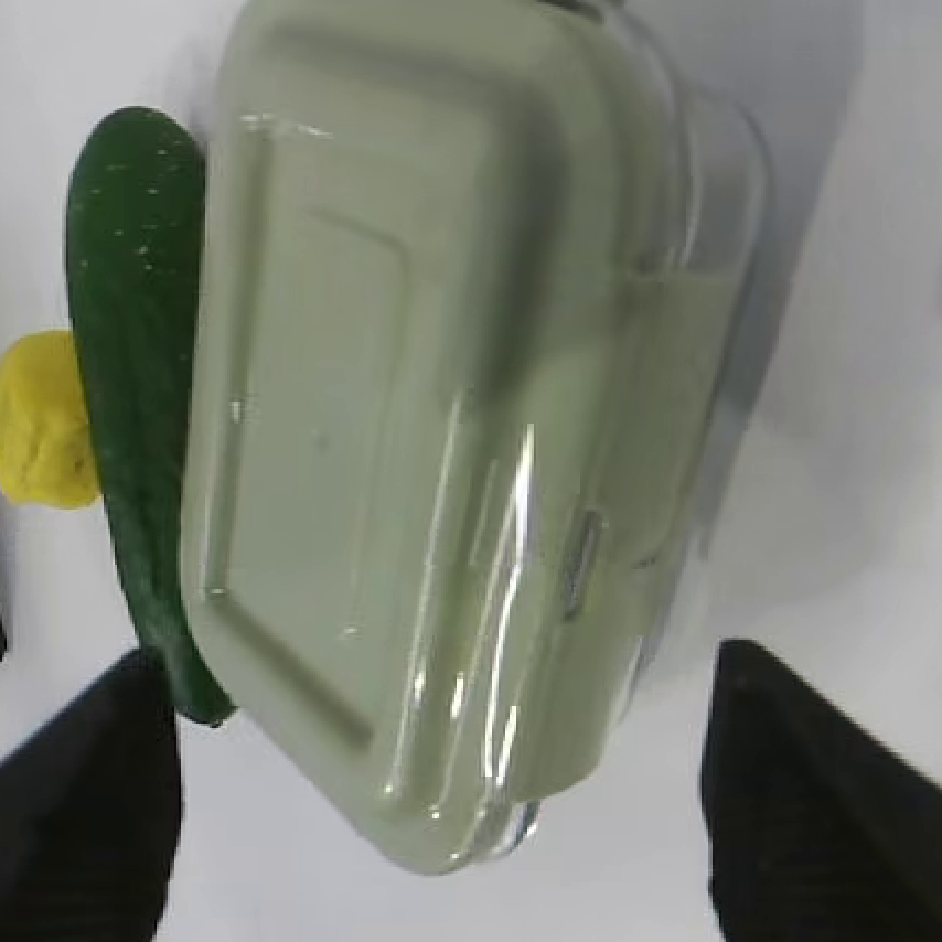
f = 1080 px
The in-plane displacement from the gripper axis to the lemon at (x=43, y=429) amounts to 4.6 inches to the left and 1.9 inches down.
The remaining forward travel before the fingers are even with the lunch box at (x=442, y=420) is 1.7 inches.
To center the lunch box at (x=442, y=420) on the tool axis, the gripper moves 0.1 inches to the right and 0.7 inches up.
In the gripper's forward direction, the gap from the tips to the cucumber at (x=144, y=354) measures 6.7 inches.
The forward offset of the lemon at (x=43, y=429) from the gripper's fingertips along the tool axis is 8.6 inches.
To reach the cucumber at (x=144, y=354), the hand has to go left.
